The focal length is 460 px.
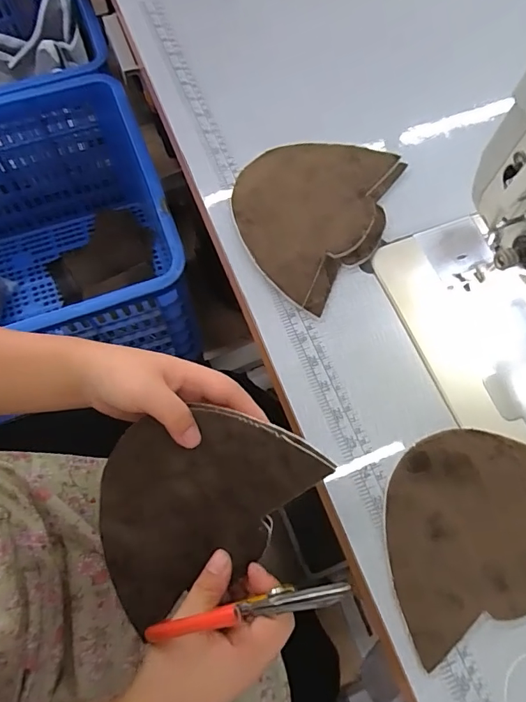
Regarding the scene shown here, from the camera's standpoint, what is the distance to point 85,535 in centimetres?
48.4

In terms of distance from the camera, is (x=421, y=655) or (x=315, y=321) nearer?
(x=421, y=655)

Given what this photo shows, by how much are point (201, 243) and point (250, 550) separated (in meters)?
0.98

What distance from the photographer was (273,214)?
1.440 ft

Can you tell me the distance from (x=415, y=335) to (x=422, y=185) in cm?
16.4

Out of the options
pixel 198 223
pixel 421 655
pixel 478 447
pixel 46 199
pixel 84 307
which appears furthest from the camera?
pixel 198 223

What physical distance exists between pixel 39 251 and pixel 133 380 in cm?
73.6

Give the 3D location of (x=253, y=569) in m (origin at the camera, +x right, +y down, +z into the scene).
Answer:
(-0.007, 0.151, 0.315)

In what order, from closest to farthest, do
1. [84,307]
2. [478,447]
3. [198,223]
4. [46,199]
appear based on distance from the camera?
[478,447], [84,307], [46,199], [198,223]

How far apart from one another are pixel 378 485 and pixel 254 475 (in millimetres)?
111

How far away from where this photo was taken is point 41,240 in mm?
919

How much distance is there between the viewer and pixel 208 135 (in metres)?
0.49

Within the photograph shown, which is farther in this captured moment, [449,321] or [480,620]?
[449,321]

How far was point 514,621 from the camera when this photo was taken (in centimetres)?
33.5

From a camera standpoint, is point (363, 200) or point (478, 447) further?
point (363, 200)

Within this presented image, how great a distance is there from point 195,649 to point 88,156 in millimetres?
840

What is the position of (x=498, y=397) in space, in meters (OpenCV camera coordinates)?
(0.203, 0.040, 0.402)

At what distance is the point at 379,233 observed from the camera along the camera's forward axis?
0.44 m

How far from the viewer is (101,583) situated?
0.48 meters

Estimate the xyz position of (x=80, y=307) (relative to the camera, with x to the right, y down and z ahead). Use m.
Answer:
(-0.233, -0.055, 0.572)

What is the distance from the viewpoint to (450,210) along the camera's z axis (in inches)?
18.40

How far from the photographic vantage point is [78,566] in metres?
0.47

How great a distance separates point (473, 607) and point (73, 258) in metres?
0.84
